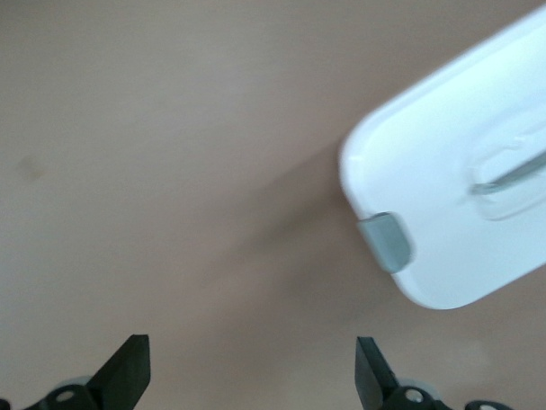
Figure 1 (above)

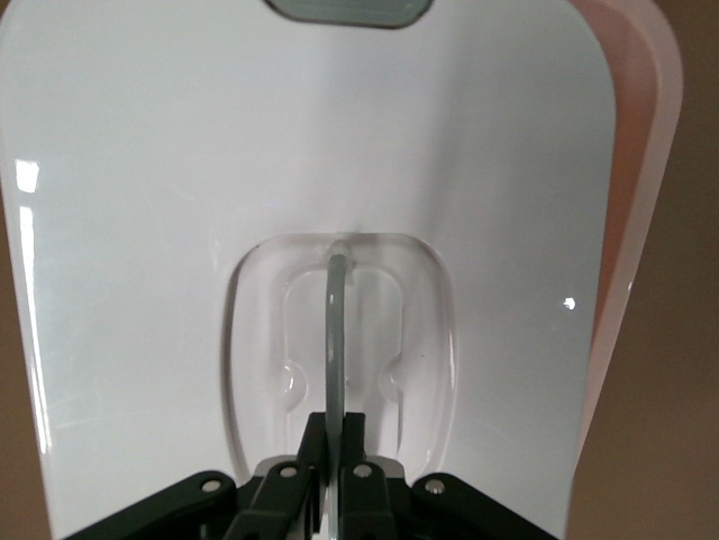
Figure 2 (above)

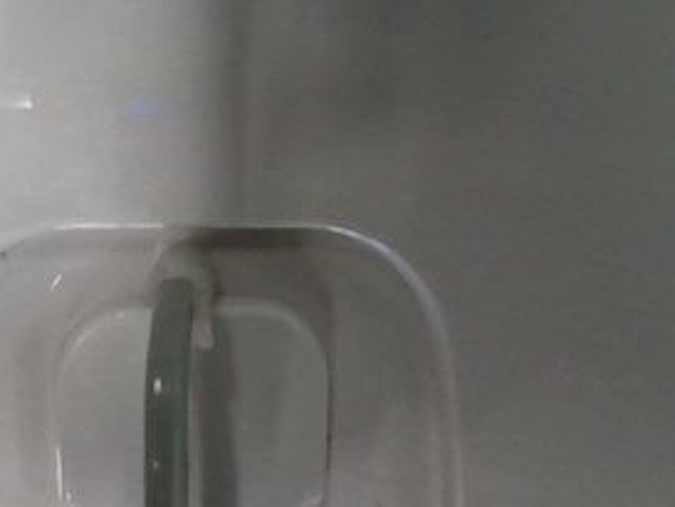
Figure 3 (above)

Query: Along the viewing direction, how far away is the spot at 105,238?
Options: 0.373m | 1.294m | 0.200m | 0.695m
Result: 0.200m
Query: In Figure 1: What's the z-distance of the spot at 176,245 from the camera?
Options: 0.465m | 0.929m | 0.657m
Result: 0.465m
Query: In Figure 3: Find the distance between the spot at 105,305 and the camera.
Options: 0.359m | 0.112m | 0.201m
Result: 0.201m
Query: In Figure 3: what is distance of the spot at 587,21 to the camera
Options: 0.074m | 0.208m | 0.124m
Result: 0.208m
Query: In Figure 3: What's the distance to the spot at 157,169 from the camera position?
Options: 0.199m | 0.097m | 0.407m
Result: 0.199m
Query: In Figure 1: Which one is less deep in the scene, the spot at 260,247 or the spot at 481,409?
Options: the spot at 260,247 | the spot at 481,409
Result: the spot at 481,409
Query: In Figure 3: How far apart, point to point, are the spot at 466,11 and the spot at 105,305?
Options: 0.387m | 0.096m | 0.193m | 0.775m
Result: 0.096m
